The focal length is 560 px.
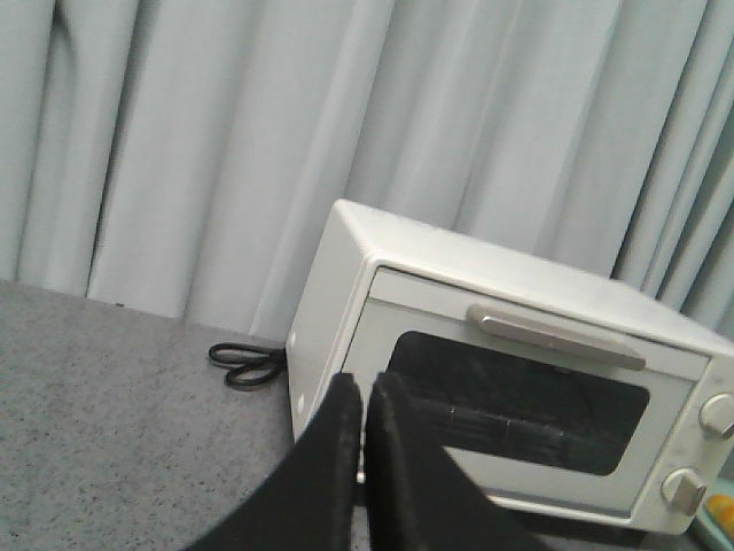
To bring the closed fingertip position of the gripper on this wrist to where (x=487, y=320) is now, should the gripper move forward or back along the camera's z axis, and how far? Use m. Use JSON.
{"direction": "forward", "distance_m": 0.276}

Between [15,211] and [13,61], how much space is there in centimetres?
14.8

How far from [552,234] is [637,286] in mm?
141

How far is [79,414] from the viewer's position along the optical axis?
0.44 m

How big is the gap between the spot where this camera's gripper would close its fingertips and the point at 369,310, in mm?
280

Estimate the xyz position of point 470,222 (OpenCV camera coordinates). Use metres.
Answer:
(0.127, -0.038, 0.695)

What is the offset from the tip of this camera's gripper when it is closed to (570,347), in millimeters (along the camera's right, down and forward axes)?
(147, 35, 294)

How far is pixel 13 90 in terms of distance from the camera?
551 millimetres

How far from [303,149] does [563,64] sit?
0.31 meters

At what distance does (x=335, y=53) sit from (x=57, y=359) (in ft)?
1.31

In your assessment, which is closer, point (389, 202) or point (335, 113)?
point (335, 113)

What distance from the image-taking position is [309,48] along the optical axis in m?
0.59

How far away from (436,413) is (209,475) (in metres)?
0.18

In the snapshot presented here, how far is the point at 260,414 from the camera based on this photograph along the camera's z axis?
521mm

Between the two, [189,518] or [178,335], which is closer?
[189,518]

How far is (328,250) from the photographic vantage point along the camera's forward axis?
0.50m

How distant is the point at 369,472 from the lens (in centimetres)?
9.6

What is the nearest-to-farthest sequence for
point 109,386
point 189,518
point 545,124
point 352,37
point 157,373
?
point 189,518, point 109,386, point 157,373, point 352,37, point 545,124

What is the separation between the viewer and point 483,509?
0.224 ft

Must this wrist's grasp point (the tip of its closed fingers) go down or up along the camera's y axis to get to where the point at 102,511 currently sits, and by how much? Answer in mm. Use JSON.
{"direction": "down", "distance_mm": 131}

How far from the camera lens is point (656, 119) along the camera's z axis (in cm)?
67.5

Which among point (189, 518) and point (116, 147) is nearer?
point (189, 518)

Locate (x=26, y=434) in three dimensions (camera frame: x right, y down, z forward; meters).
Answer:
(-0.242, 0.129, 0.406)

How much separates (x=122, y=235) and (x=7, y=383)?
0.20 meters

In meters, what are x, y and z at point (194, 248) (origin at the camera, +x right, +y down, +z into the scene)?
(-0.193, -0.005, 0.630)

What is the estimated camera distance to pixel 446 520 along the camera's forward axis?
0.214 ft

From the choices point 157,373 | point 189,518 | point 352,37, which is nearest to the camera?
point 189,518
